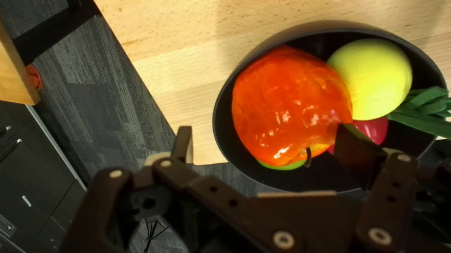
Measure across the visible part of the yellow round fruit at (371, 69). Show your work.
Physical span ≈ 5.4 cm
Opposite edges: (358, 40), (390, 111)
Apparent span = √((390 - 358)² + (111 - 40)²) = 78 px
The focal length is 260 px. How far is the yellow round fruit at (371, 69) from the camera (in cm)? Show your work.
Distance = focal length · physical span / apparent span = 260 · 5.4 / 78 = 18.0 cm
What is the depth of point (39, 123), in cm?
152.7
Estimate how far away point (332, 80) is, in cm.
16.0
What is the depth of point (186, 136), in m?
0.14
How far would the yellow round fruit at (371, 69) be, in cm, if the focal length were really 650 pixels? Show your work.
Distance = focal length · physical span / apparent span = 650 · 5.4 / 78 = 45.0 cm
